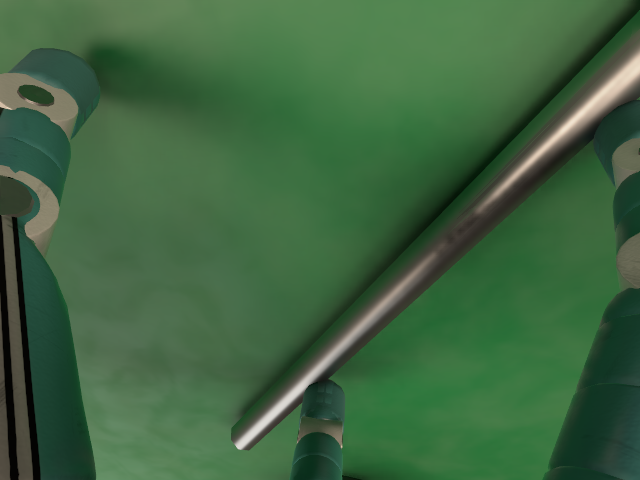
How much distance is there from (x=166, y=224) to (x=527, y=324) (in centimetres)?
15.0

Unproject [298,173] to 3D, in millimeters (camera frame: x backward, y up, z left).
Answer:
(-139, 22, 7)

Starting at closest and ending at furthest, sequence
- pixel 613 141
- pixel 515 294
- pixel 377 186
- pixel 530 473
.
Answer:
pixel 613 141 → pixel 377 186 → pixel 515 294 → pixel 530 473

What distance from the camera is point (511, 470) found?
0.825ft

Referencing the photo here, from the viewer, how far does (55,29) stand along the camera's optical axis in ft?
0.380

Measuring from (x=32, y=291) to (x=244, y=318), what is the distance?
0.412 ft

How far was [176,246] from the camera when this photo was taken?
0.160 m

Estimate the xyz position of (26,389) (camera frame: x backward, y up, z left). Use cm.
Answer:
(-5.1, -1.8, 3.6)

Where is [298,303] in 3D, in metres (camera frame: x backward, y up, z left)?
(-0.175, -0.026, 0.009)

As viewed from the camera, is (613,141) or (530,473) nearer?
(613,141)

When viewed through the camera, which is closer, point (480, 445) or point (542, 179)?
point (542, 179)

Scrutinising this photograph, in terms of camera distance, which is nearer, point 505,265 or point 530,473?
point 505,265

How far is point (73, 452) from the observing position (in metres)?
0.051

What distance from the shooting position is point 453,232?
13.3 cm

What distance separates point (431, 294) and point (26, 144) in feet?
0.458

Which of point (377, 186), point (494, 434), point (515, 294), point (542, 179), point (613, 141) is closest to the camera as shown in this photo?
point (613, 141)

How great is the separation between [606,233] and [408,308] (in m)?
0.075

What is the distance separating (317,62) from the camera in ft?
0.385

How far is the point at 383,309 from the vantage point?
0.153 m

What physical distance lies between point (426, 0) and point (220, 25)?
0.054m

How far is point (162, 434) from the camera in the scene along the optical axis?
24.6cm

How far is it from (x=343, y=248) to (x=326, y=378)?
0.202 ft

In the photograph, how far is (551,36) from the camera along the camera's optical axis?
0.111m
